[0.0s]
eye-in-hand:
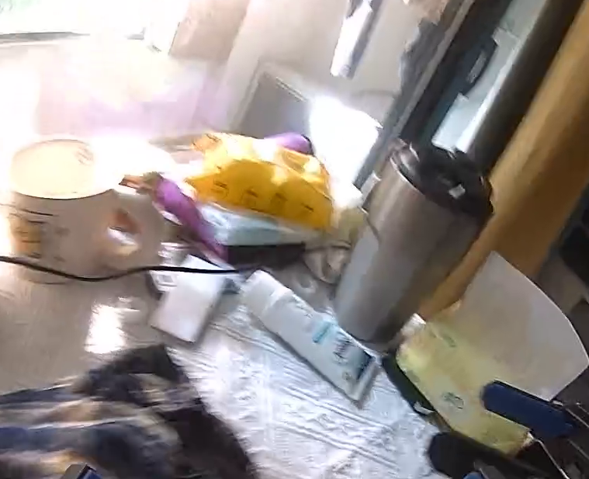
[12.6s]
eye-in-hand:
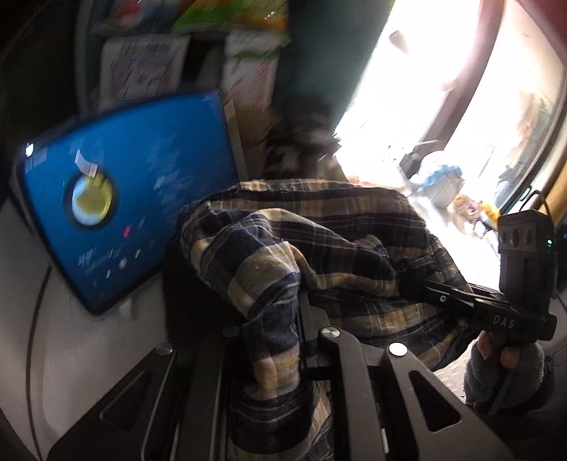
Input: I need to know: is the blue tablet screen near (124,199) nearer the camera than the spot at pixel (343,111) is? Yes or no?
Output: Yes.
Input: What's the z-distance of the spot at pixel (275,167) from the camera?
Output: 0.328 m.
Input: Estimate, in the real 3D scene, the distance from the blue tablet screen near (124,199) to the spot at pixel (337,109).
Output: 0.395 m.
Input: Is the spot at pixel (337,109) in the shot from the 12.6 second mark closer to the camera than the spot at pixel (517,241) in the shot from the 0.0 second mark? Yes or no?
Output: Yes.
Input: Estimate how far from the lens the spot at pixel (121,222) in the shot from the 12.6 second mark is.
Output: 0.172 m.
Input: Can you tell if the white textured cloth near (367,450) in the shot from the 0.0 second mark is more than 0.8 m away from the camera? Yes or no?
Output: No.
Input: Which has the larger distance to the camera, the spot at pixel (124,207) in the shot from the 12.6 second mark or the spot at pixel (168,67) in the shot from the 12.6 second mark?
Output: The spot at pixel (168,67) in the shot from the 12.6 second mark.
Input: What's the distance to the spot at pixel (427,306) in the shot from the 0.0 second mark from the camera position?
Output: 0.400 m.
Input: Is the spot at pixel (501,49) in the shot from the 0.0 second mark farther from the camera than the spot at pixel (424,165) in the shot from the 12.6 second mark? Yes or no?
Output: Yes.
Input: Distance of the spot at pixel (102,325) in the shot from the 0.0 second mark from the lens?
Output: 0.332 m.
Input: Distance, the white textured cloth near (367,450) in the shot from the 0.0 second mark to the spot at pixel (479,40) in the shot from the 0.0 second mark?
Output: 0.751 m.
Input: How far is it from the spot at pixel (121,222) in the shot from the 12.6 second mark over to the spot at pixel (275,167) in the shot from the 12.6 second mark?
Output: 0.234 m.
